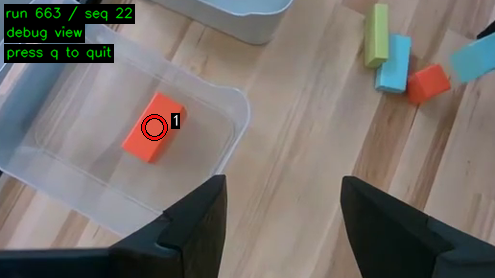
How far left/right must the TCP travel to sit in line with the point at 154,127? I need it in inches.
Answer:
left by 4.3
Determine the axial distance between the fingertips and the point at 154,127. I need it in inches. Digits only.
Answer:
6.8
